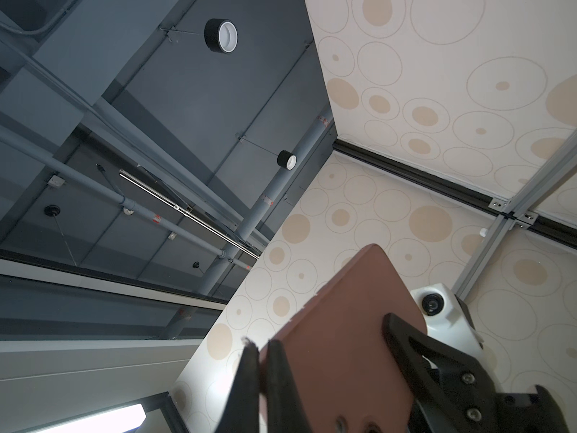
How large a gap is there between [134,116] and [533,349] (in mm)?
2696

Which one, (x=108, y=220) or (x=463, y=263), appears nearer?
(x=463, y=263)

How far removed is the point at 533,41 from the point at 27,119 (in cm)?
196.0

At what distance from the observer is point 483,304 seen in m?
0.638

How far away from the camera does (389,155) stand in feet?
2.661

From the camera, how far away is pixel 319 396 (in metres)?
0.105

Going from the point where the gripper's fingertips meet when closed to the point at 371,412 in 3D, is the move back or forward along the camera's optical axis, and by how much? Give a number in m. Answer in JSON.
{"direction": "forward", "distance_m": 0.031}

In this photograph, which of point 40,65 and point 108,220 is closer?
point 40,65

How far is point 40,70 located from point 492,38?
1.805 m

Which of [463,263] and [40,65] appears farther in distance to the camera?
[40,65]

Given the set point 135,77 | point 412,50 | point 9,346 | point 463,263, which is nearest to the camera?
point 412,50

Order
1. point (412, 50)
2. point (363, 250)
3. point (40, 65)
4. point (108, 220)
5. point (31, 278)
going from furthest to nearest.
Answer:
point (108, 220) → point (31, 278) → point (40, 65) → point (412, 50) → point (363, 250)

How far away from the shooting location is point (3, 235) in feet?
5.430

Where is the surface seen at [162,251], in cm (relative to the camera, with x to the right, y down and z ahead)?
(-152.3, 39.2, 276.7)

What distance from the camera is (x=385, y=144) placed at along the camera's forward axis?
779mm

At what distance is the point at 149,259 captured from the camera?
106.14 inches

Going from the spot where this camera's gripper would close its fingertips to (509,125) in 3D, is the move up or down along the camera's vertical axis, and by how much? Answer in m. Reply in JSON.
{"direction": "up", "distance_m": 0.214}

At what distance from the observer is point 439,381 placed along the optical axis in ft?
0.575

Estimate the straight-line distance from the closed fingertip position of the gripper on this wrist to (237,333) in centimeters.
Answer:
78.4

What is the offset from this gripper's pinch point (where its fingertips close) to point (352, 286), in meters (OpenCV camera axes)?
(0.048, -0.010, 0.061)

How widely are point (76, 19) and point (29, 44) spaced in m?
0.303

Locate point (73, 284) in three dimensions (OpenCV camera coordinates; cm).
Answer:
(-140.2, 41.4, 143.7)

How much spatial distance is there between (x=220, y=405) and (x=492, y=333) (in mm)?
747

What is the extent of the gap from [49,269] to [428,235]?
75.01 inches

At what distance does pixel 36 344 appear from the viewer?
4.863 feet

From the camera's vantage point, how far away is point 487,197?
27.23 inches

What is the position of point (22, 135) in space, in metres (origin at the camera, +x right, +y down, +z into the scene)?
(-1.465, -0.419, 1.186)
